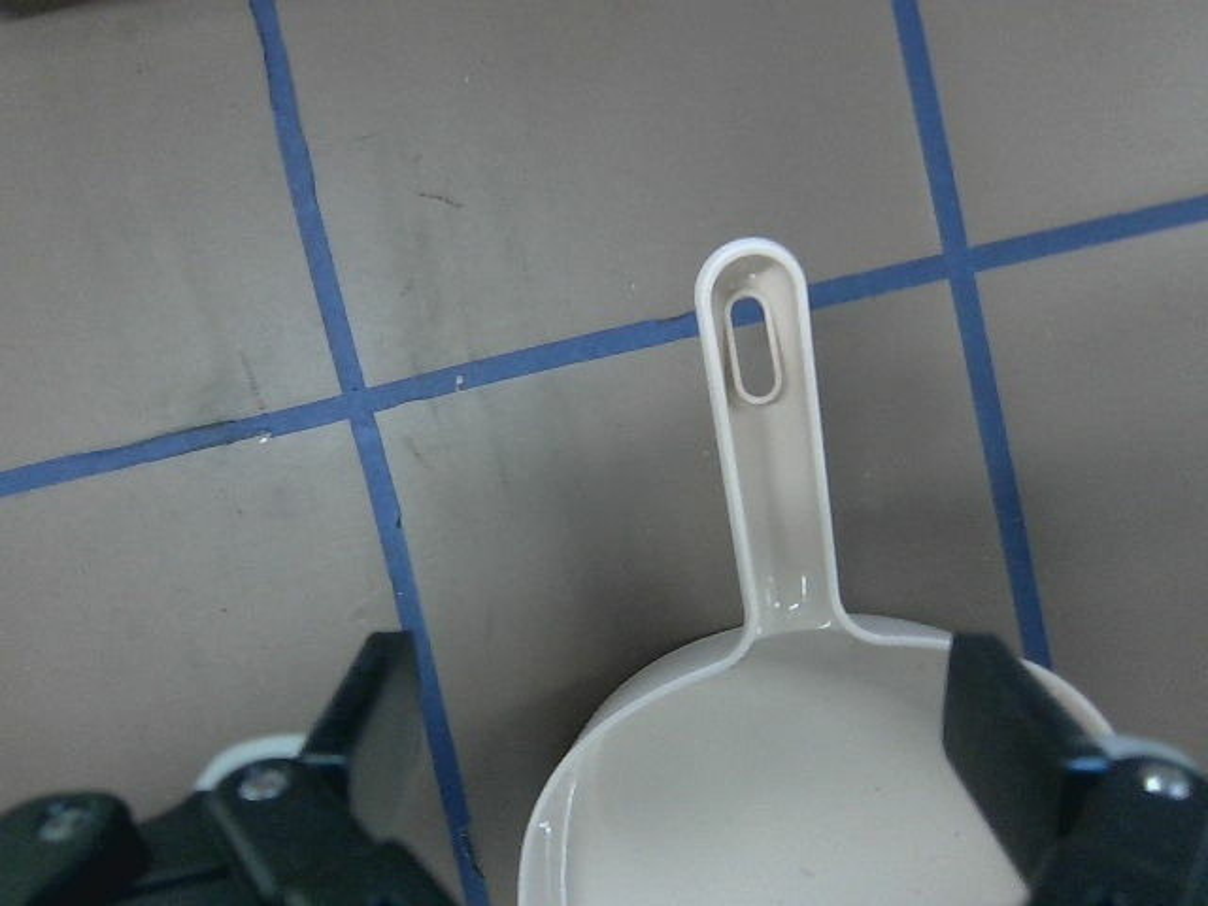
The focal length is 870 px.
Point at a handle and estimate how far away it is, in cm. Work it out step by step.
Pixel: (769, 433)
Opposite edges: (743, 241), (796, 630)
Apparent size = √((796 − 743)² + (630 − 241)²) = 393 px
True size ≈ 15.0 cm
Distance from the camera = focal length × true size ÷ apparent size = 870 × 15.0 ÷ 393 = 33.2 cm
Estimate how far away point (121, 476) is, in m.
0.35
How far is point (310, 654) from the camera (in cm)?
34.3
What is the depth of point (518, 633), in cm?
34.1
